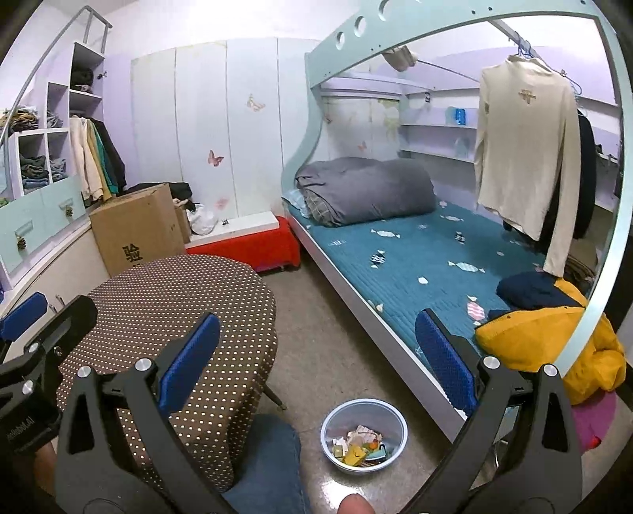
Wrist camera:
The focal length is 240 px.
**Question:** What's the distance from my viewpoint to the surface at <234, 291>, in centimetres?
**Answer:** 44.4cm

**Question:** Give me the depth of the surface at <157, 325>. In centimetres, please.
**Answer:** 35.4cm

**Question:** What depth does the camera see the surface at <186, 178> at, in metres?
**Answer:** 1.525m

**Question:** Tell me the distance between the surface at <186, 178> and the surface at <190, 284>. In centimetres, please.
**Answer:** 136.5cm

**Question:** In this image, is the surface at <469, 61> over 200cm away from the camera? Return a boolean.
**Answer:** False

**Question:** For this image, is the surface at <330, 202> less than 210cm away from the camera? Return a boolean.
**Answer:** True

